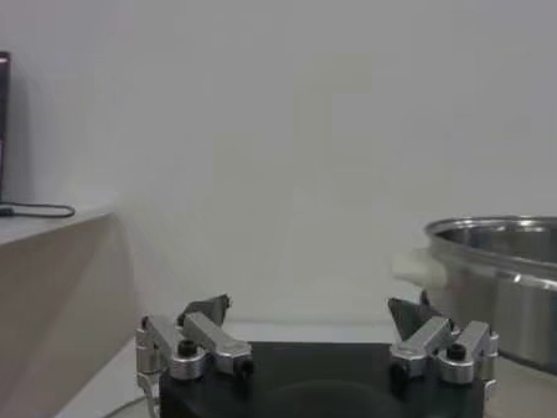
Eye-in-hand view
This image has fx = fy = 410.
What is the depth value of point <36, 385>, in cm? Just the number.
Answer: 79.1
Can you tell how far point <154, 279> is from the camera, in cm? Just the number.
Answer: 73.7
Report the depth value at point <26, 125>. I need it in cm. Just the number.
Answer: 72.9
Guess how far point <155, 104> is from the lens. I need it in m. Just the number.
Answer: 0.702
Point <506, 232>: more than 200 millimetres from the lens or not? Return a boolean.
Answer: true
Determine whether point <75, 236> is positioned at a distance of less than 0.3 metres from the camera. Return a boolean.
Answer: false
